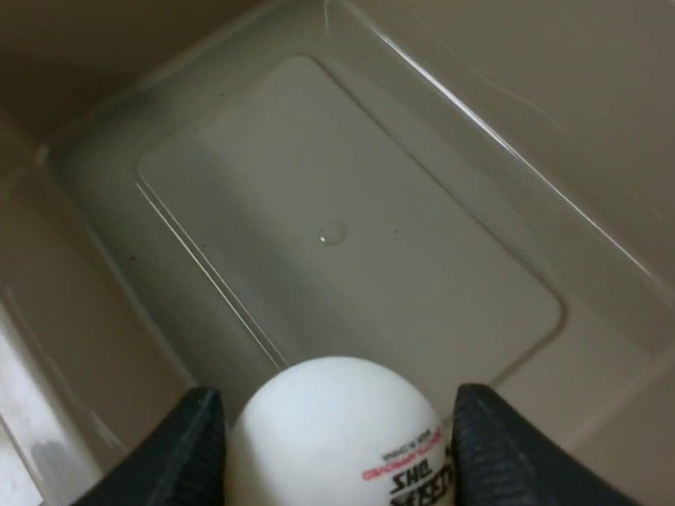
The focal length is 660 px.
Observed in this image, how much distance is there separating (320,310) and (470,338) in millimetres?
58

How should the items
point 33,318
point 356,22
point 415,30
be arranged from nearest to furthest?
point 33,318, point 415,30, point 356,22

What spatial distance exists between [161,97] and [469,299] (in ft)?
0.56

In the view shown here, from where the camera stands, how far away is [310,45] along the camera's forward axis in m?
0.32

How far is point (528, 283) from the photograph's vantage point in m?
0.26

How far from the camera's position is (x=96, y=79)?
0.969ft

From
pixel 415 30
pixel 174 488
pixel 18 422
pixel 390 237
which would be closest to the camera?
pixel 174 488

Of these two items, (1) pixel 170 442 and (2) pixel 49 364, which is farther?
(2) pixel 49 364

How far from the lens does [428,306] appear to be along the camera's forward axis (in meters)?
0.26

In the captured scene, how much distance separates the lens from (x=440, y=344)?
0.820 feet

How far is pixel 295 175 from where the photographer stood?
0.29m

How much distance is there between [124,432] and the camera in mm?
176

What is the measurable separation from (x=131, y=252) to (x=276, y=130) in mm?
85

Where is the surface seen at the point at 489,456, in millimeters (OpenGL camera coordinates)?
(22, -29, -95)

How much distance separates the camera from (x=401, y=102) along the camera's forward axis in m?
0.31

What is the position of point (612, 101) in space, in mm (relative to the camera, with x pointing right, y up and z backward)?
(95, 52, -234)

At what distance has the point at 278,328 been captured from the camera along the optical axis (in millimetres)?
256

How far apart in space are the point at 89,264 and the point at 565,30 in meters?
0.20

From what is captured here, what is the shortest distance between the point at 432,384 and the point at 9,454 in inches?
6.36

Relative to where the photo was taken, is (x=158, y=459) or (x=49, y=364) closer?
(x=158, y=459)

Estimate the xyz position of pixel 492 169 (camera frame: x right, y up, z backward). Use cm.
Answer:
(6.7, 3.6, -28.8)

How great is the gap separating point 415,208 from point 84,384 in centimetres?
15.5

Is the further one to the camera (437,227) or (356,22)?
(356,22)
